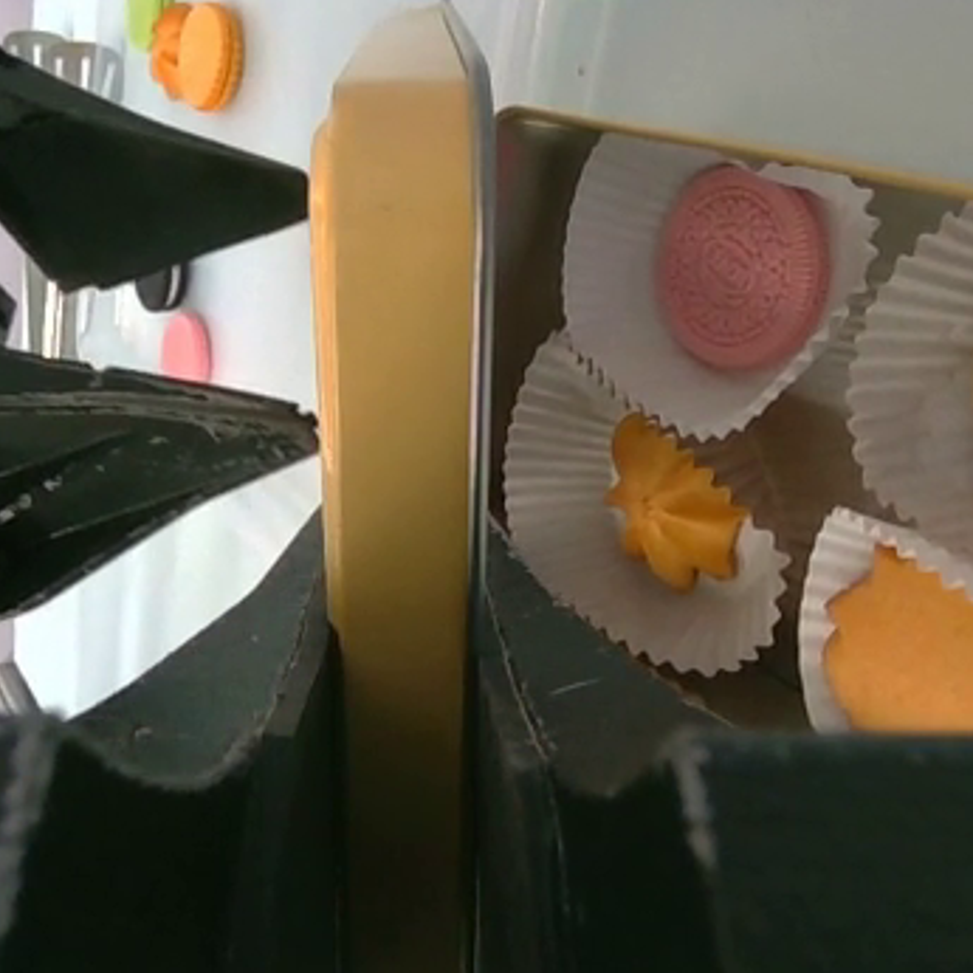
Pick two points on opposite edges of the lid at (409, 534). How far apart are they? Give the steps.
Actual size: about 1.3 cm
Endpoints: (325, 532), (483, 536)
Apparent size = sqrt((483 - 325)^2 + (536 - 532)^2) = 158 px
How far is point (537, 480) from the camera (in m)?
0.28
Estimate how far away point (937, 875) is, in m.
0.03
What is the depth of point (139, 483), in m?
0.22
